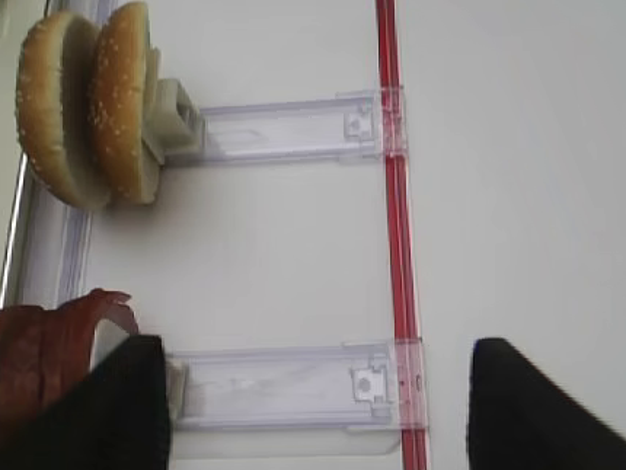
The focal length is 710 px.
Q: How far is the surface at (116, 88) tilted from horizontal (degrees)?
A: 33
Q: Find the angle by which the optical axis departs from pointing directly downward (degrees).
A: 22
